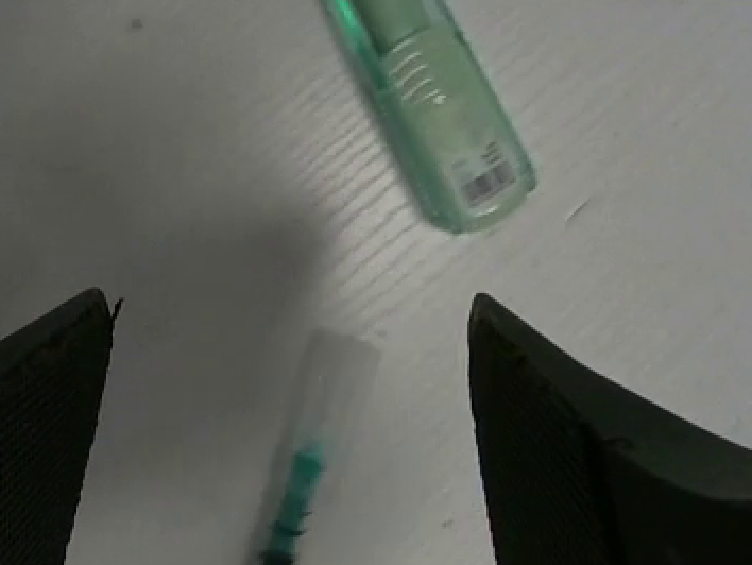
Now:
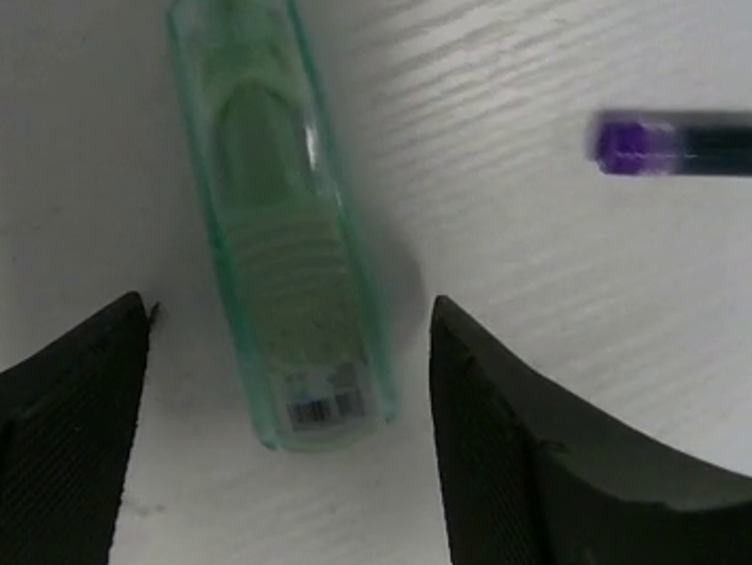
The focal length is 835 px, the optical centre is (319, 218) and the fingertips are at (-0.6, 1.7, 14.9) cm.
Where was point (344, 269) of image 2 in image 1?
[469, 74]
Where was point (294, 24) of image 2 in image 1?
out of view
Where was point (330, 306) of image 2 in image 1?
[467, 102]
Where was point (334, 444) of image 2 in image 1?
[501, 211]
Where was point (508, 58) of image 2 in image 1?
out of view
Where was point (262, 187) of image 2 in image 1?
[397, 27]
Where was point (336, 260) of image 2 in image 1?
[461, 67]
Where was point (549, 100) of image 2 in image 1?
out of view
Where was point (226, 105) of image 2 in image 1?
out of view
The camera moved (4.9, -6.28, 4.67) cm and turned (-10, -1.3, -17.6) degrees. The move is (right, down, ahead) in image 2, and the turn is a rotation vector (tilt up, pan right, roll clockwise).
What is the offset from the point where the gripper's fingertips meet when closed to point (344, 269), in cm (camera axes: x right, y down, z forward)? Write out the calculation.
In image 1: (469, 74)
Lens distortion: small
With the camera's turn undone = (469, 74) rotated by (10, 1.3, 17.6) degrees = (556, -22)
Parallax in y = -22 - 269 = -291 px
Pixels from centre = -22 - 218 = -240 px
Depth = (focal length * move down - pixels from centre * move ahead) / parallax = (835 * (-6.28) - (-240) * 4.67) / (-291) = (-5243.8 - (-1120.8)) / (-291) = -4123 / (-291) = 14.2 cm
Right of the camera = (x - centre x) * depth / focal length = (344 - 319) * 14.2 / 835 = 0.4 cm
Down from the camera = (y - centre y) * depth / focal length = (269 - 218) * 14.2 / 835 = 0.9 cm
From the fingertips = (right, down, depth) - fingertips = (0.4, 0.9, 14.2) - (-0.6, 1.7, 14.9) = (1.0, -0.8, -0.7) cm
If I closed now, would that point be between the fingertips? maybe
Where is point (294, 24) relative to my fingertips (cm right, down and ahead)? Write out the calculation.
In image 1: out of view, so can't triangulate
Depth: about 13.2 cm
Right of the camera = (x - centre x) * depth / focal length = (294 - 319) * 13.2 / 835 = -0.4 cm
Down from the camera = (y - centre y) * depth / focal length = (24 - 218) * 13.2 / 835 = -3.1 cm
From the fingertips = (right, down, depth) - fingertips = (-0.4, -3.1, 13.2) - (-0.6, 1.7, 14.9) = (0.2, -4.8, -1.7) cm
If I closed now, would that point be between the fingertips? no
